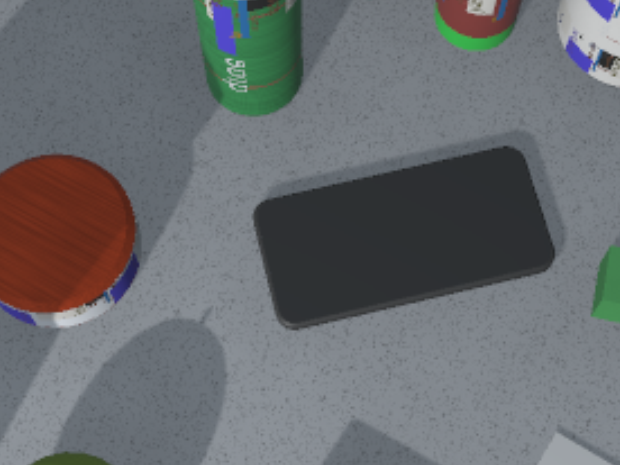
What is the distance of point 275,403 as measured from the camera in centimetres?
67.9

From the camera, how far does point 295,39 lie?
675mm

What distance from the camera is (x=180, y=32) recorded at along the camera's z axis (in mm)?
751

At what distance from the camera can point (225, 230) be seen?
2.332ft

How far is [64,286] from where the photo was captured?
2.177 feet

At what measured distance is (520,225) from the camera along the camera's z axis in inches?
27.64

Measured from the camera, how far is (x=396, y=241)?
0.699m
